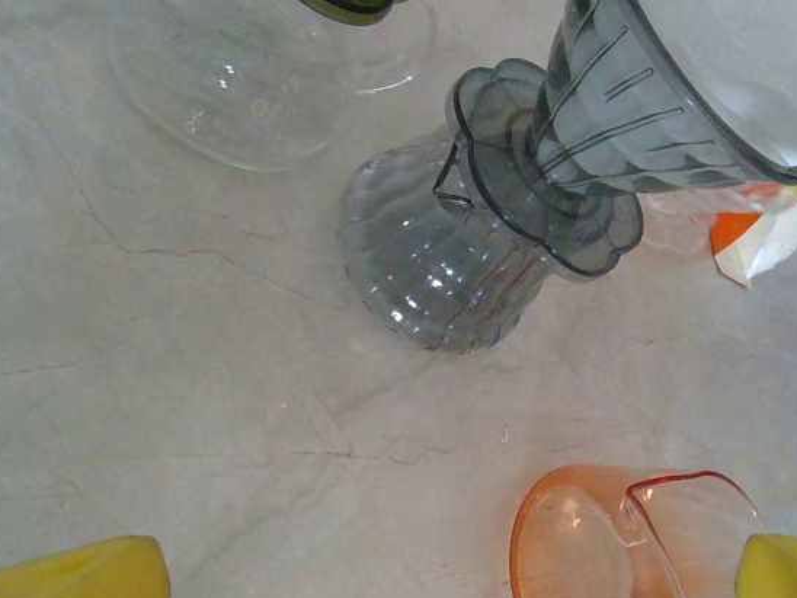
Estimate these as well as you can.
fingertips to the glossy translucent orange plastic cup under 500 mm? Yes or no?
yes
